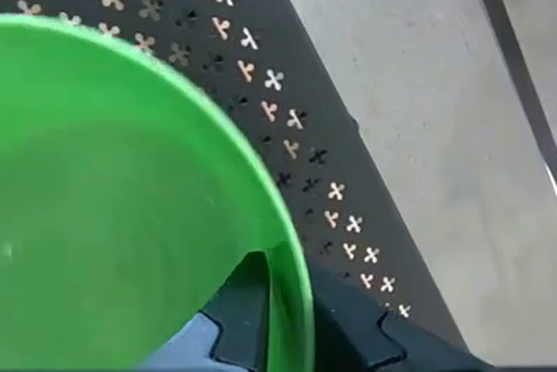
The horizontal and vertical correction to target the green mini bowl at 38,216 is 0.07 m left and 0.00 m up.
